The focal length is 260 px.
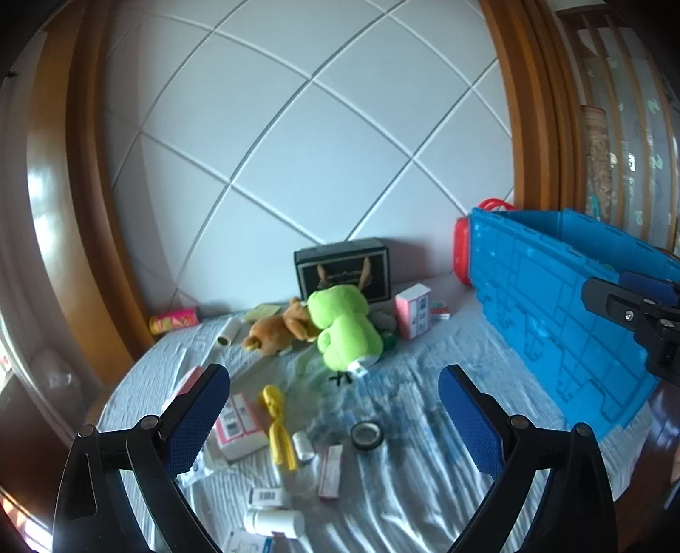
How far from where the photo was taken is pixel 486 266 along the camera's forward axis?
1.796 ft

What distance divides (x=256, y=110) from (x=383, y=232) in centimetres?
58.6

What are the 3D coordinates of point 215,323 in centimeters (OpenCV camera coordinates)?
(-41.6, 11.2, 84.1)

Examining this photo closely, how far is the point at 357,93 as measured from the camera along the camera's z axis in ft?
2.157

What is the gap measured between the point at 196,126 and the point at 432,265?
3.172ft

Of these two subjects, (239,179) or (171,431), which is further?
(239,179)

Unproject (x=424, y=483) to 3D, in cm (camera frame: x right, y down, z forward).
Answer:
(13.9, 29.9, 30.9)

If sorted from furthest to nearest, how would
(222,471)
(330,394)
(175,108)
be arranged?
(175,108) > (330,394) > (222,471)

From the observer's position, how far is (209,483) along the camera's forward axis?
331mm

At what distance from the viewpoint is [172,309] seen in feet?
2.858

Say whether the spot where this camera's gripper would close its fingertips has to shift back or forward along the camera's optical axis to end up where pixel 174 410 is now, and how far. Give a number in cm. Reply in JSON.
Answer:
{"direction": "back", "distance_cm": 5.8}

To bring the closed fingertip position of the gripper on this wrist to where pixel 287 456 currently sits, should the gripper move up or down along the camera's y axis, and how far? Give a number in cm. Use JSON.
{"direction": "down", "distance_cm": 25.0}

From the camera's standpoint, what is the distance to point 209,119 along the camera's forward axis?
2.045ft

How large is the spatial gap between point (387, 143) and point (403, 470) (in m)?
0.865

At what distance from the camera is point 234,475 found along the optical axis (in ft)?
1.158

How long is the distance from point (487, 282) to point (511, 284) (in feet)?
0.315

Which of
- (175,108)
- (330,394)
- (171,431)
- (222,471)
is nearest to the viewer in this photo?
(171,431)

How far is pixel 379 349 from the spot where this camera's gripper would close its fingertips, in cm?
45.2

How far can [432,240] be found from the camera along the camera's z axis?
904 mm

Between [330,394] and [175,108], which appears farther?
[175,108]

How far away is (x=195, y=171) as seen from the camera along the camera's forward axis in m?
0.689

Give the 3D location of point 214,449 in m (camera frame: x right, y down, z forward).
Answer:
(-0.215, 0.282, 0.368)

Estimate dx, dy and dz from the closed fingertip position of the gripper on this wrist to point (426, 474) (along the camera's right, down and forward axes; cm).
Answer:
(14.6, 25.7, 19.3)

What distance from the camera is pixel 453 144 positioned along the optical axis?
760mm

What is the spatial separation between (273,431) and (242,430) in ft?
0.184

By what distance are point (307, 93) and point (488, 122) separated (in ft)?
2.236

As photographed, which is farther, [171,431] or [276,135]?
[276,135]
